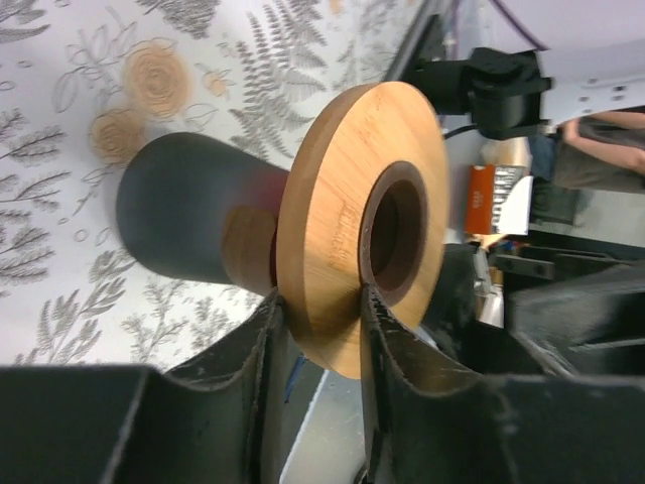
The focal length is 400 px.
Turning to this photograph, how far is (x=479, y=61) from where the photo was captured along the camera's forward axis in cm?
42.5

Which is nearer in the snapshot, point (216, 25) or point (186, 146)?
point (186, 146)

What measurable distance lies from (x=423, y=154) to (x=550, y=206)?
158.58 inches

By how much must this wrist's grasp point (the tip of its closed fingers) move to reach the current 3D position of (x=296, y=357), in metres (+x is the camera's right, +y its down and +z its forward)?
(-0.030, 0.096, 0.249)

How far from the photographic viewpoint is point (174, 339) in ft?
0.89

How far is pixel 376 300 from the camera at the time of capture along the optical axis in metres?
0.12

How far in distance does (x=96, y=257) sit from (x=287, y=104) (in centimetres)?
18.4

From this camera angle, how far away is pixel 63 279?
20.5cm

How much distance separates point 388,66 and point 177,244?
0.34m

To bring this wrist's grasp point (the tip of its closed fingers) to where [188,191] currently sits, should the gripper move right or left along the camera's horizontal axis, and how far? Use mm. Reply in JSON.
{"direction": "left", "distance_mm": 69}

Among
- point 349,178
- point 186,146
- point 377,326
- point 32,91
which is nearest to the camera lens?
point 377,326

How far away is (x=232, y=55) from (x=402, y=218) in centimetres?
17.0

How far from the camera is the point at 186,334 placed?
28.0 centimetres

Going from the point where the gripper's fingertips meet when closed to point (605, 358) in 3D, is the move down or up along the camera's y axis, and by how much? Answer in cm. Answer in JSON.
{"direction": "down", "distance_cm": 2.5}

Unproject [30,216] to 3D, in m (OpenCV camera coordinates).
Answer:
(-0.143, -0.013, 0.187)

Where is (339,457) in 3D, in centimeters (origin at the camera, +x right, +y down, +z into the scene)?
(1.4, 28.6, 52.4)

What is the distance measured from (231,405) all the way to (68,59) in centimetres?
20.6

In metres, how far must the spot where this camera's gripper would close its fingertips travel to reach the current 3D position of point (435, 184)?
0.09

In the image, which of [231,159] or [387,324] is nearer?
[387,324]

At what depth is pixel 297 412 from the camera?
0.41 m

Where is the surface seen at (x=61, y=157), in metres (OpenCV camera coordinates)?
(-0.132, -0.042, 0.193)

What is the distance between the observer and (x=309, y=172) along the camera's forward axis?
0.406 ft

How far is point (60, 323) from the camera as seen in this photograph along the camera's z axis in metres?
0.21

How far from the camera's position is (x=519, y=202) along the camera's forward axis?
2.532 feet

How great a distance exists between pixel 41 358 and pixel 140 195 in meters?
0.10

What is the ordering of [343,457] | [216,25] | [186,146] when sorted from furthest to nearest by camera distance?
[343,457] → [216,25] → [186,146]

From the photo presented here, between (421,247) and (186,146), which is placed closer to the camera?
(421,247)
